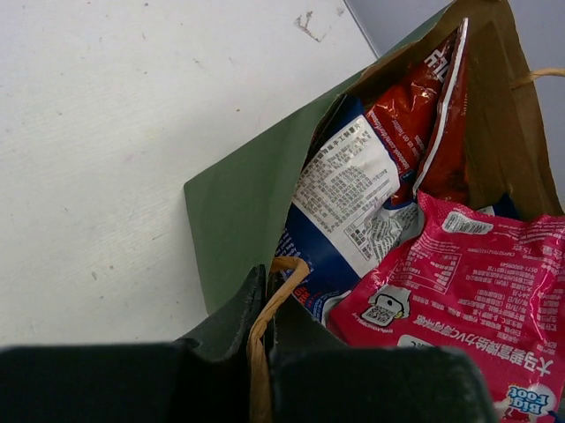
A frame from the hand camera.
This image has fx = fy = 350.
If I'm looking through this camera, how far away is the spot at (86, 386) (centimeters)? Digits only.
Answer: 3.1
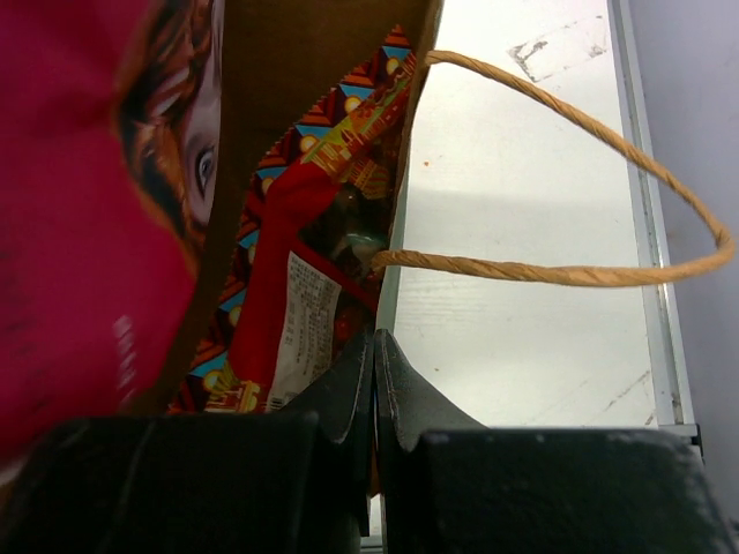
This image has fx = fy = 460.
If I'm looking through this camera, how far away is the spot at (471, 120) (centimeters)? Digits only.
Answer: 43.0
